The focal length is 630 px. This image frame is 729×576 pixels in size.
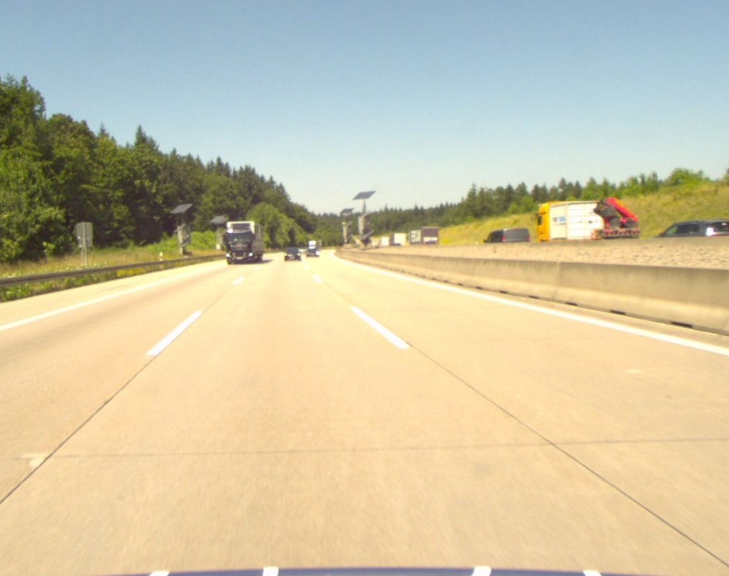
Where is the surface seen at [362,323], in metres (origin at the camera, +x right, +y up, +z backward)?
(-0.18, -0.71, -13.26)

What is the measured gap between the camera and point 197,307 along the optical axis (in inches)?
673

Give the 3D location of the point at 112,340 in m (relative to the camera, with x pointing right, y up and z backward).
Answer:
(-4.78, -0.98, -11.16)

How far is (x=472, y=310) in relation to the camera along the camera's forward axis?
15723mm

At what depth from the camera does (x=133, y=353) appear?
9859 millimetres

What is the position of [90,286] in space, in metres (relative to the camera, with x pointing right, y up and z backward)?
(-12.59, 0.03, -26.80)

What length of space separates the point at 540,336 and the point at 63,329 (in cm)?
949

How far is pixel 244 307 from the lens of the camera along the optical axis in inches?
655

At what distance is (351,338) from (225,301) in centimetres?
865

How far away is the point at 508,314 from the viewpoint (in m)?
14.7

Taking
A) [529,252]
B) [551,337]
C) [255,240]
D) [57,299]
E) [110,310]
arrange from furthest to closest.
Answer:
1. [255,240]
2. [529,252]
3. [57,299]
4. [110,310]
5. [551,337]

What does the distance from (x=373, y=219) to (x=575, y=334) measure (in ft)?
198

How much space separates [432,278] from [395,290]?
568cm

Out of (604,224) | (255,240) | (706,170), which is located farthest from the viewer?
(706,170)

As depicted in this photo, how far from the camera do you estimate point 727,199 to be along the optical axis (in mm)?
55017

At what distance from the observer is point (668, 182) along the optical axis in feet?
223

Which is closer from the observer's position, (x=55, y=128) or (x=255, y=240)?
(x=255, y=240)

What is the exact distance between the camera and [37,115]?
61.6 metres

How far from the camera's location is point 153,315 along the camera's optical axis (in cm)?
1524

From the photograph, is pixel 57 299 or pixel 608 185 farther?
pixel 608 185

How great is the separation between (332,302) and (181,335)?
6.54 m

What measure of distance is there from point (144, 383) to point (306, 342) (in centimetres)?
352

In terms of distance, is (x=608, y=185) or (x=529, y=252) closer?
(x=529, y=252)
